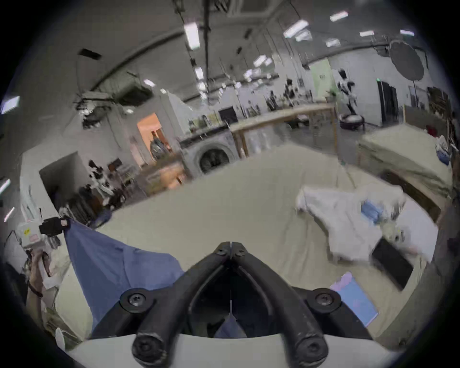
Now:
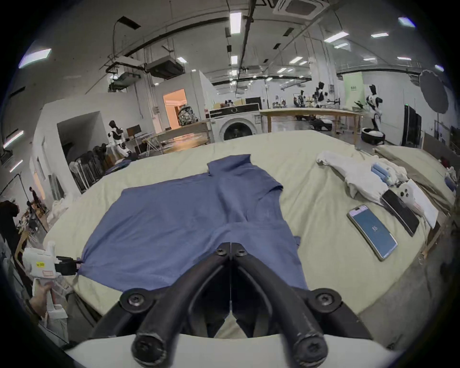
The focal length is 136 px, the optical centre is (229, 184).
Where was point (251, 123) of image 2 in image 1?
[225, 146]
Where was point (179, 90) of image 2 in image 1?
[151, 115]
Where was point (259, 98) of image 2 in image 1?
[231, 108]
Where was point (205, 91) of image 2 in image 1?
[177, 111]
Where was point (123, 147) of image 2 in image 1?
[107, 186]
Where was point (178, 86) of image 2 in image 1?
[150, 111]
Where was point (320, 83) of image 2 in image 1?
[289, 80]
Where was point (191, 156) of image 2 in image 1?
[166, 207]
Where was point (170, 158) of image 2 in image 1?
[147, 210]
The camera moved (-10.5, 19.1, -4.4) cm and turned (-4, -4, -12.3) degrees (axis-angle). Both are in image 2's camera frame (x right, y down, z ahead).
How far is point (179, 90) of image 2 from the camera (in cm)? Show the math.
In image 1: (151, 115)
Lens distortion: too large to triangulate
Depth by eye: about 522.0 cm
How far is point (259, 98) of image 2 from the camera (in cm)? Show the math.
In image 1: (231, 108)
Lens distortion: too large to triangulate
Depth by eye: about 684.0 cm
